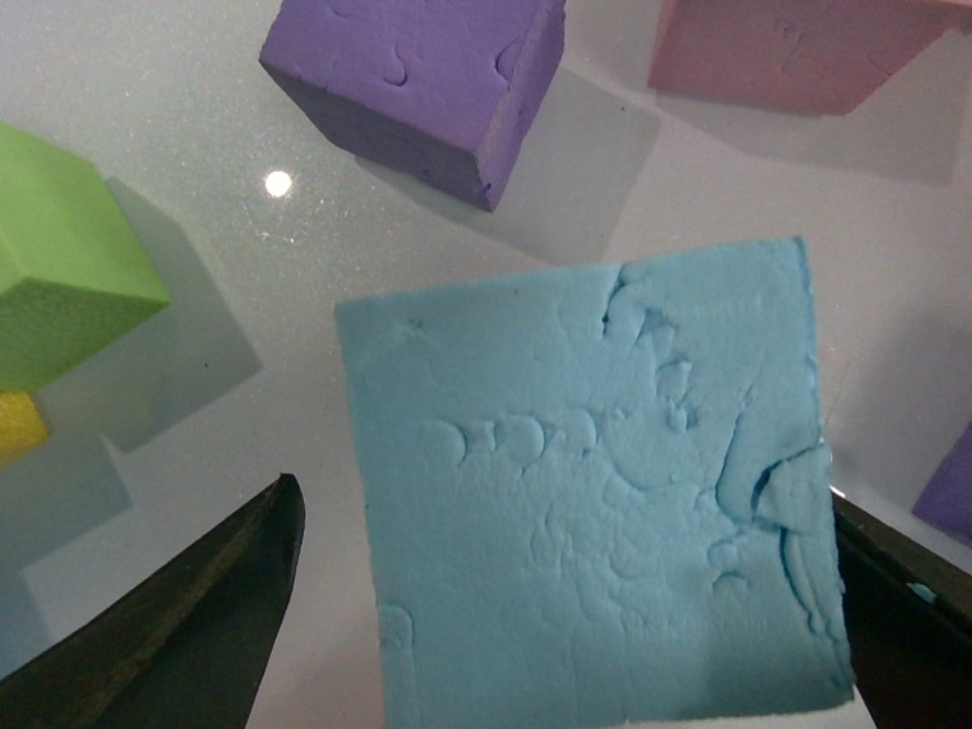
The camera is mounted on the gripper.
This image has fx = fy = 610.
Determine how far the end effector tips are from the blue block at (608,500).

Looks like 2.7cm.

